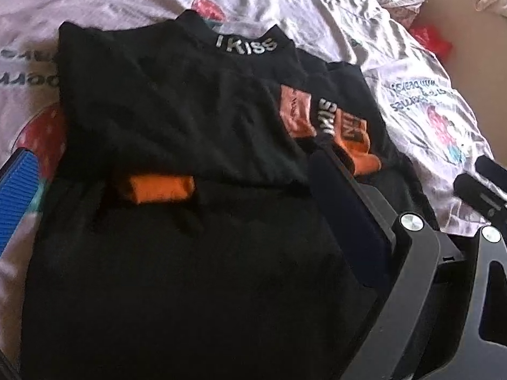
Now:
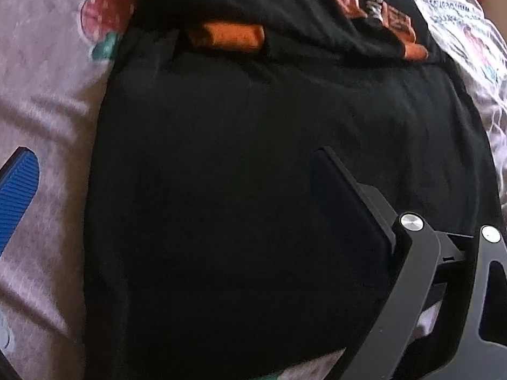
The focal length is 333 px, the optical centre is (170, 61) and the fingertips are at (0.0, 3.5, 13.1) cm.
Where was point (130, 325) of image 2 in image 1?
out of view
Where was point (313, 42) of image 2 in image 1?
[249, 184]
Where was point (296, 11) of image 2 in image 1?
[234, 147]
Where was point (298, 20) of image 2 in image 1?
[235, 160]
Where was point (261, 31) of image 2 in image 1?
[191, 182]
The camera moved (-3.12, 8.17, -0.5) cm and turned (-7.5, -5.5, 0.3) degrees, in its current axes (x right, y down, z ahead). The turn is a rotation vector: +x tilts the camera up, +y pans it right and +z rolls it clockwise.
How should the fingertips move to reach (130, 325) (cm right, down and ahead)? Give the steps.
In image 1: out of view, so can't triangulate
Depth by eye ≈ 12.9 cm
Right of the camera ≈ -2.1 cm
Down from the camera ≈ 13.5 cm
Offset = (right, down, depth) − fingertips = (-2.1, 13.5, 12.9) − (0.0, 3.5, 13.1) = (-2.1, 10.0, -0.2) cm
Would the fingertips close on that exact spot? no
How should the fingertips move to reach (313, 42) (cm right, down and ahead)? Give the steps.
In image 1: (249, 184)
Lens distortion: too large to triangulate
Depth by eye ≈ 26.2 cm
Right of the camera ≈ 12.0 cm
Down from the camera ≈ -1.5 cm
Offset = (right, down, depth) − fingertips = (12.0, -1.5, 26.2) − (0.0, 3.5, 13.1) = (12.0, -5.0, 13.1) cm
Would the fingertips close on that exact spot? no
